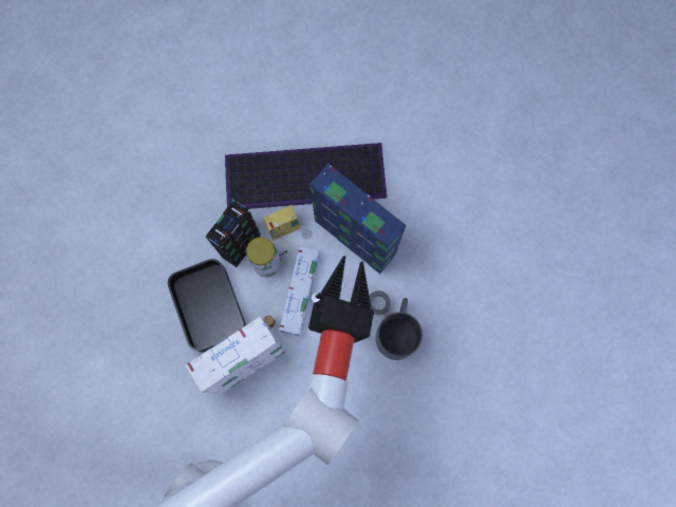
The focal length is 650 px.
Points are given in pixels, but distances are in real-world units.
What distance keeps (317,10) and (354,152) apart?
384mm

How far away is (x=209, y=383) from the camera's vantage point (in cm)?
117.3

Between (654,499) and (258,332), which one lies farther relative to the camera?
(654,499)

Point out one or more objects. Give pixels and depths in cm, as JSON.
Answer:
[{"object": "mug", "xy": [398, 334], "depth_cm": 139.2}, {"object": "box", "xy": [281, 223], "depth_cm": 136.0}, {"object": "keyboard", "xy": [296, 172], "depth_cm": 146.6}]

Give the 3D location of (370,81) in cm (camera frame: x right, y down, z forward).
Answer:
(7.6, -40.4, 153.1)

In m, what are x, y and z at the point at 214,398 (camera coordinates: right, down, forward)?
(-0.258, 0.305, 1.367)

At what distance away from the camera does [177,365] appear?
4.537 feet

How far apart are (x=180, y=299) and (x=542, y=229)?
0.812 metres

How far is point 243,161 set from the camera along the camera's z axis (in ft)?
4.822

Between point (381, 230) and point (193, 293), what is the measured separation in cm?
47.2

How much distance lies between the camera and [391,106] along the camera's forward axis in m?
1.517

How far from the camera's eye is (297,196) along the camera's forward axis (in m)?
1.450

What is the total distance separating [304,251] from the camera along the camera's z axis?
4.589ft

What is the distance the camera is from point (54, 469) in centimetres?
133.6

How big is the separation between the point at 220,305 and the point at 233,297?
57 mm

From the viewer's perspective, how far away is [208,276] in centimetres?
142.4

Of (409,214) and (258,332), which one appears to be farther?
(409,214)

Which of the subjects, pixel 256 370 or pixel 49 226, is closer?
pixel 256 370
